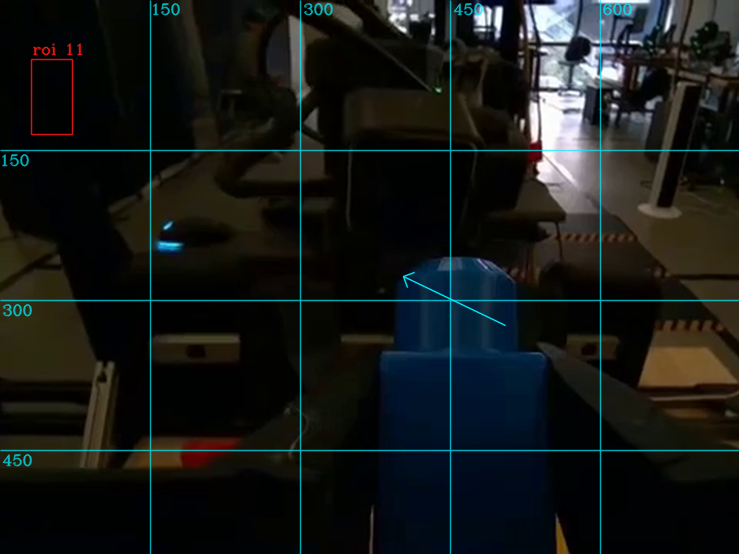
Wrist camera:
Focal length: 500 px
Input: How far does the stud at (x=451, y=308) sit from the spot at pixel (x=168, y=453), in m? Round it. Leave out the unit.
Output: 0.6
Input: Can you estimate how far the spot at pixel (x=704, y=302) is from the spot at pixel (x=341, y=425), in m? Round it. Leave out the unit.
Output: 3.0
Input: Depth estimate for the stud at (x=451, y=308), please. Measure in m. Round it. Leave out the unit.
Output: 0.1
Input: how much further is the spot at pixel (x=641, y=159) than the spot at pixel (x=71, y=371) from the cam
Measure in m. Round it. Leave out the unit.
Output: 2.6
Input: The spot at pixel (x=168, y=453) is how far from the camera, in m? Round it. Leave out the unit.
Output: 0.6
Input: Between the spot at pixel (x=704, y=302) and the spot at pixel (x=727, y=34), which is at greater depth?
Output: spot at pixel (x=727, y=34)
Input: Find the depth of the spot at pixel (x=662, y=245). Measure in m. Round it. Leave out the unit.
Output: 3.1
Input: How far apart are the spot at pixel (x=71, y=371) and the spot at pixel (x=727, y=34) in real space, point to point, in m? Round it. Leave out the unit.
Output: 5.0
